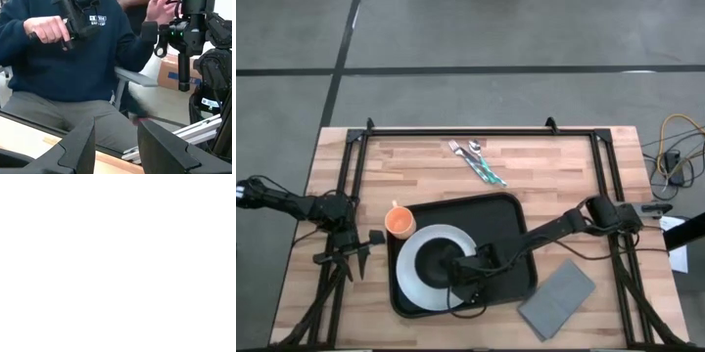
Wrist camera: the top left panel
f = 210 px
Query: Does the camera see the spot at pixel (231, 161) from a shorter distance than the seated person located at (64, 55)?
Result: yes
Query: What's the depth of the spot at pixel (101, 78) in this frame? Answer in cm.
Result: approximately 89.6 cm
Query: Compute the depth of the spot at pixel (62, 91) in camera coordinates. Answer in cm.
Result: approximately 80.8 cm
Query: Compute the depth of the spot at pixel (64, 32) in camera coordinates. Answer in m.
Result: approximately 0.531 m
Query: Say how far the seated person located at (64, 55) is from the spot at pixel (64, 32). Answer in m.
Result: approximately 0.246 m
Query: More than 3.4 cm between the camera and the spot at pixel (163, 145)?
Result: yes
